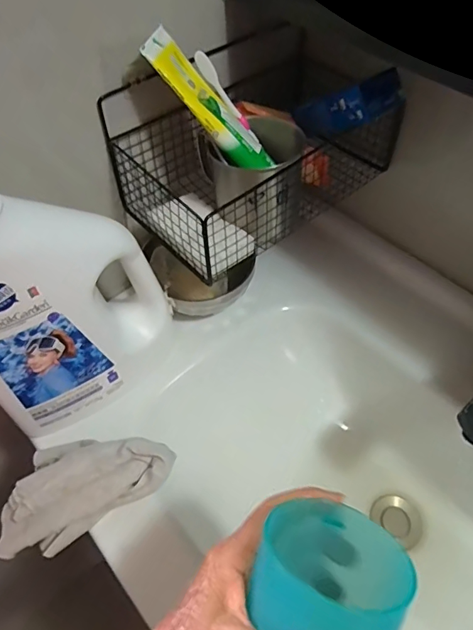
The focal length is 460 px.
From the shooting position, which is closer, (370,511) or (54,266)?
(54,266)

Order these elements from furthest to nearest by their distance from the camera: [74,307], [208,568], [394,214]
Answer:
[394,214], [74,307], [208,568]

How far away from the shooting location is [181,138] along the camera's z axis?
0.506m

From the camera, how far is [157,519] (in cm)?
42.1

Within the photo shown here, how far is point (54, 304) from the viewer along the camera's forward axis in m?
0.364

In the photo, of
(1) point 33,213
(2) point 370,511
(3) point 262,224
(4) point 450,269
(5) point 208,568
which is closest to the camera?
(5) point 208,568

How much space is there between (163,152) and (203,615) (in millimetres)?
427

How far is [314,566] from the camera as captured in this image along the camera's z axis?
285 millimetres

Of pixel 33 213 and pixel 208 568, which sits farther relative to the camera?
pixel 33 213

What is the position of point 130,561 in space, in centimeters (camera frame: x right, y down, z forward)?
(-9.0, 21.1, 39.5)

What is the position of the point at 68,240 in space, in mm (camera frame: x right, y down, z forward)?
(-128, -57, 352)

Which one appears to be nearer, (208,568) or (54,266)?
(208,568)

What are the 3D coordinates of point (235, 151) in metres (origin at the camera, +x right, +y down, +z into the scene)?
(-0.001, -0.153, 0.431)

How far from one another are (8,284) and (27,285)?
0.013 meters

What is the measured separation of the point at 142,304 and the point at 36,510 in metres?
0.207

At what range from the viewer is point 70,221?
356mm

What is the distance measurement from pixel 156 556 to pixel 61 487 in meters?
0.101

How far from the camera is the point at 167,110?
0.471 meters

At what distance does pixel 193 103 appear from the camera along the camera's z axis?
40.6 cm

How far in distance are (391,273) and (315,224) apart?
0.407 ft

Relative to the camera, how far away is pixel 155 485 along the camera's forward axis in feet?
1.350

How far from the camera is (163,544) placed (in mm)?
406

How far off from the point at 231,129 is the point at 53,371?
0.894ft
